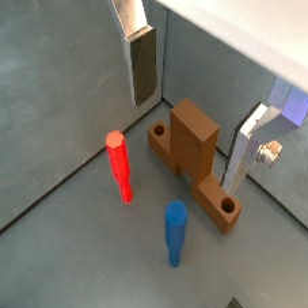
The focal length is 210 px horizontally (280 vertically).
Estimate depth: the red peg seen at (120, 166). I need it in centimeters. About 27.4 cm.
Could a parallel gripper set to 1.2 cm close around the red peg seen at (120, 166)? no
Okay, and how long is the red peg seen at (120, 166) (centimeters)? 9.9 cm, roughly.
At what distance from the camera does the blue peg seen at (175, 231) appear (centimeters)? 21.4 cm or so.
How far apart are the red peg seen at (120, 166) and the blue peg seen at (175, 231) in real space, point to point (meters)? Estimated: 0.105 m.
